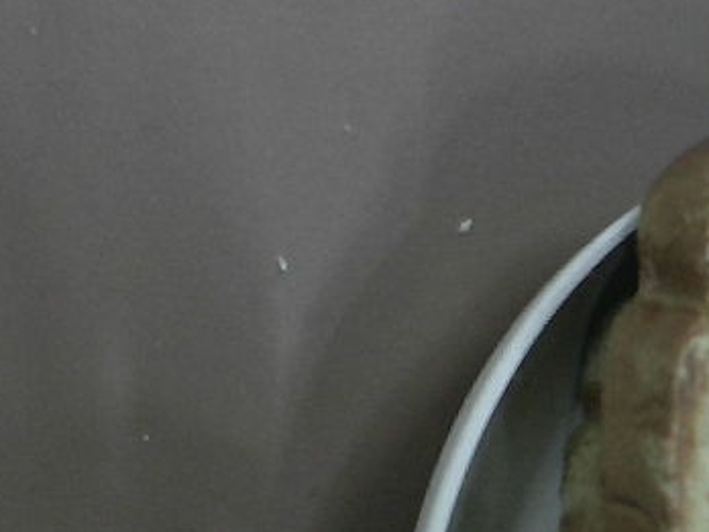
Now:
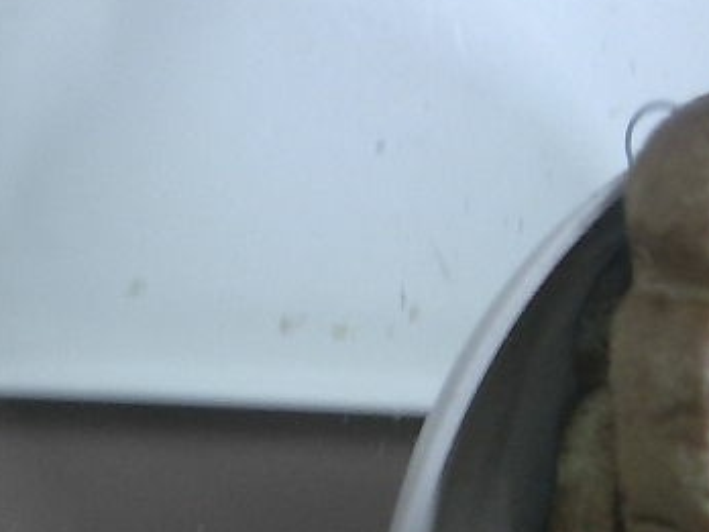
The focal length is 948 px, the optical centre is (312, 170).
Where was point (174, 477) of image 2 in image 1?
out of view
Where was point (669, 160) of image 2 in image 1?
on the gripper
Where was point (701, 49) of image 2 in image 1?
out of view
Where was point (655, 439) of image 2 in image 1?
on the gripper
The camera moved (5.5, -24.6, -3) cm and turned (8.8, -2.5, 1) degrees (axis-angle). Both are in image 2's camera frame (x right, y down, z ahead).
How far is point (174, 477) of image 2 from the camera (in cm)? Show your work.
Same point in image 1: out of view, so can't triangulate
Estimated depth ≈ 25.9 cm
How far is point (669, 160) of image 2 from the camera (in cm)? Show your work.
Same point in image 1: it moves with the camera, so can't triangulate
Estimated depth ≈ 11.2 cm
